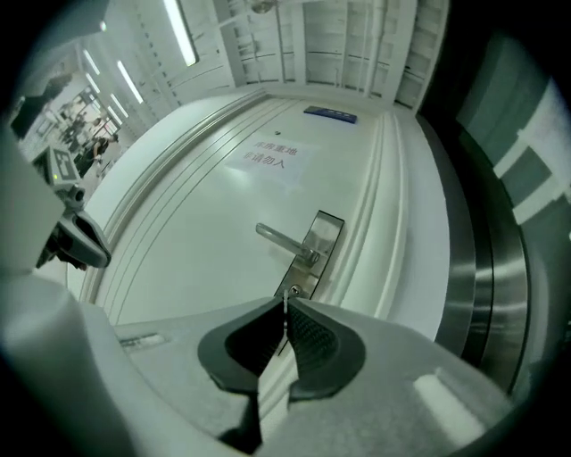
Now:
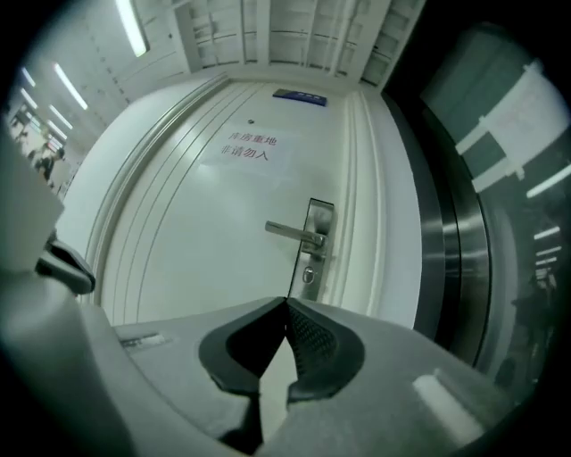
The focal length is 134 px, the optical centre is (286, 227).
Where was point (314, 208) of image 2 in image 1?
[320, 221]
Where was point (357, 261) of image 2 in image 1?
[357, 291]
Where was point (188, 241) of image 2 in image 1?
[192, 231]
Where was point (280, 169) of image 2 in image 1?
[294, 178]
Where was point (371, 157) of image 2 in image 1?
[396, 174]
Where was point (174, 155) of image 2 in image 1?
[202, 157]
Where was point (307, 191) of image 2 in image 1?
[317, 202]
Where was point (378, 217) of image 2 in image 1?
[395, 241]
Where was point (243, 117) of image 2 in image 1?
[271, 128]
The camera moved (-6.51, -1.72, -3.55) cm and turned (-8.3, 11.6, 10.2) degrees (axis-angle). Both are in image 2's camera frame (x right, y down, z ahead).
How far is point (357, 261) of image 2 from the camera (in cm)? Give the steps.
In image 1: (357, 291)
Lens distortion: too large to triangulate
Estimated depth: about 28.5 cm
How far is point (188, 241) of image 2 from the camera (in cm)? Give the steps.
In image 1: (192, 231)
Lens distortion: too large to triangulate
Estimated depth: about 31.9 cm
